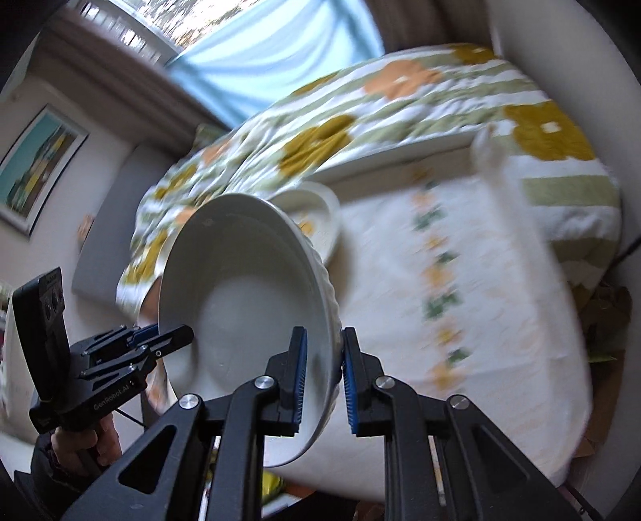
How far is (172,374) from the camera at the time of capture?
180mm

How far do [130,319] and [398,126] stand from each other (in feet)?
4.777

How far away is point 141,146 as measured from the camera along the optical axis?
1155mm

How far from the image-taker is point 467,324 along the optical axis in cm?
19.4

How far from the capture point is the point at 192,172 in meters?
1.084

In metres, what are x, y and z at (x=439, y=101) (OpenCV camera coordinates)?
(0.351, -0.515, 0.541)

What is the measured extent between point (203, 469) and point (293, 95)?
4.060 ft

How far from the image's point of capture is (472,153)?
0.235 metres

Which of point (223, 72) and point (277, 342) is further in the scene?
point (223, 72)

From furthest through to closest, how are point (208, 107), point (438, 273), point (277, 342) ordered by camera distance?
point (208, 107) > point (438, 273) > point (277, 342)

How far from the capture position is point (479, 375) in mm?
171

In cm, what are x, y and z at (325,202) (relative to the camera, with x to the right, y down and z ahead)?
(0.5, -9.0, 30.3)

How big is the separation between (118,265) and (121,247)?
10.2 centimetres

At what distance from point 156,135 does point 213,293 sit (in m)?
1.727

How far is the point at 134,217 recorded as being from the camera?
3.513 ft

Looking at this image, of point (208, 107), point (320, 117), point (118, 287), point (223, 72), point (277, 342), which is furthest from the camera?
point (208, 107)

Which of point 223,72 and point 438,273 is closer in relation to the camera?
point 438,273

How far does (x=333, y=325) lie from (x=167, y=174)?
1.597m

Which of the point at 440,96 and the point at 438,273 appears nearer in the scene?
the point at 438,273

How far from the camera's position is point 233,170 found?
921 mm

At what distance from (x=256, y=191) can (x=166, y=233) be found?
0.490 metres

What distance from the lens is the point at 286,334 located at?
14.3cm

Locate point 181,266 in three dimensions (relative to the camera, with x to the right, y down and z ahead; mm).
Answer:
(-123, -6, 191)
